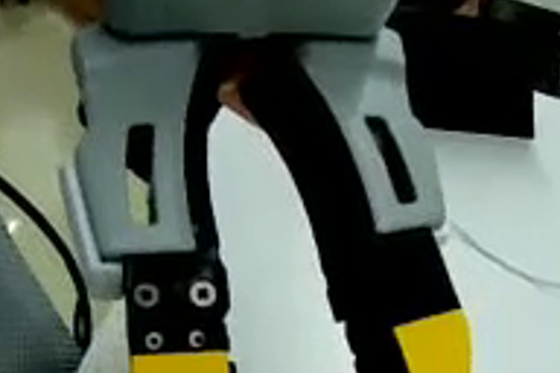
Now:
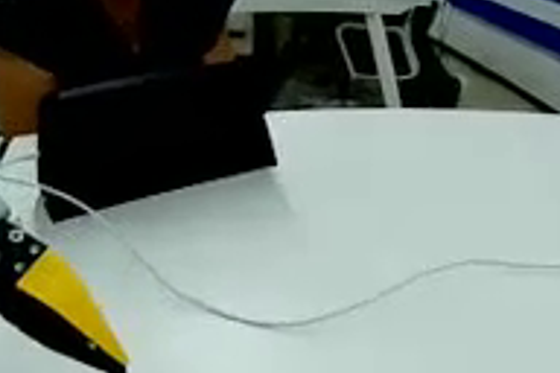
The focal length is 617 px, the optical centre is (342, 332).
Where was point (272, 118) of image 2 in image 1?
[538, 97]
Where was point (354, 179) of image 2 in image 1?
out of view
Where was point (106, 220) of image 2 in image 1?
hidden
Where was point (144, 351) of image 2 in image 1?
hidden
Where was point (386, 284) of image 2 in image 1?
out of view
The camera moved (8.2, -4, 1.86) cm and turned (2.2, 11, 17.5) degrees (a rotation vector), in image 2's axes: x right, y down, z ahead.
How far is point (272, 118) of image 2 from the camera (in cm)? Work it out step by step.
In image 1: (538, 97)
Lens distortion: too large to triangulate
Depth: about 70.7 cm
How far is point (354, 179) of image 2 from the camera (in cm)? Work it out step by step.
In image 1: out of view, so can't triangulate
Depth: about 58.0 cm
